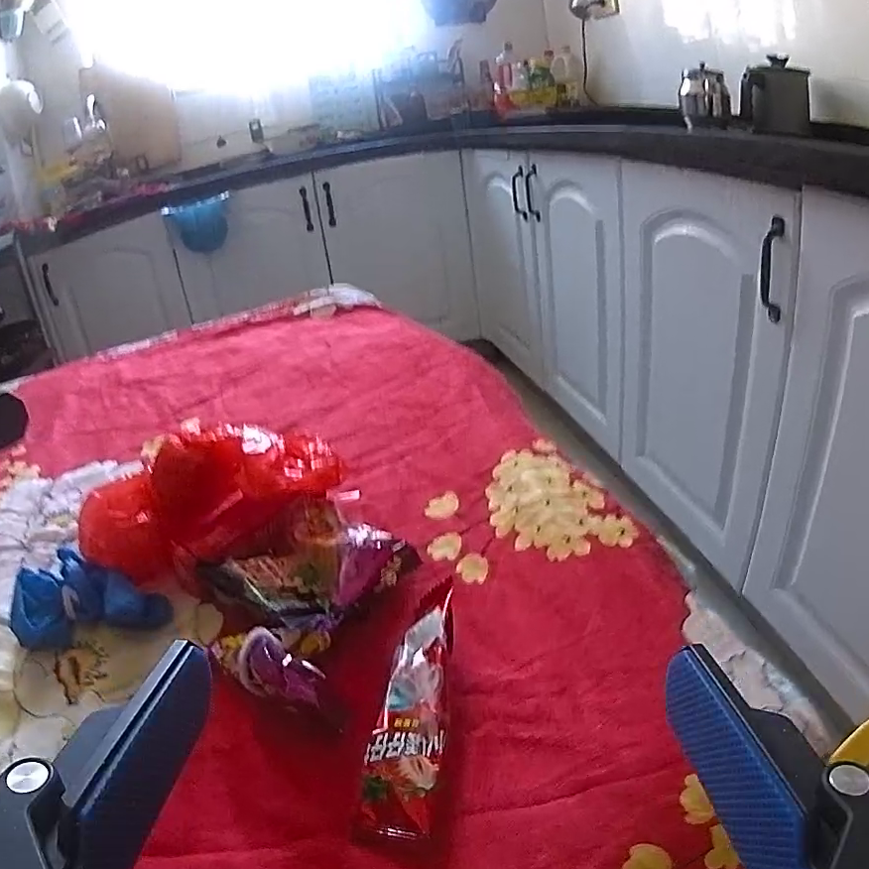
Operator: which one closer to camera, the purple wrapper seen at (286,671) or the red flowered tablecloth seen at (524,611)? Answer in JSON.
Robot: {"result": "purple wrapper"}
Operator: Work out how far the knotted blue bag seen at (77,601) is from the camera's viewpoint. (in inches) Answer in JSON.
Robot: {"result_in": 10.4}
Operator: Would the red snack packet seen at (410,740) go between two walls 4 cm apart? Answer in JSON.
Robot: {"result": true}
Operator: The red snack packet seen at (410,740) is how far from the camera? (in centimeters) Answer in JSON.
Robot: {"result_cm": 19.1}
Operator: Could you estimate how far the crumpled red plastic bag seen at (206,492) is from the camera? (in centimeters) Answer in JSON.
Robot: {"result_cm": 28.7}
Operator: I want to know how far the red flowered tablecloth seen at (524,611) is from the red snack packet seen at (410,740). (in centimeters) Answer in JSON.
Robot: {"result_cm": 8.5}
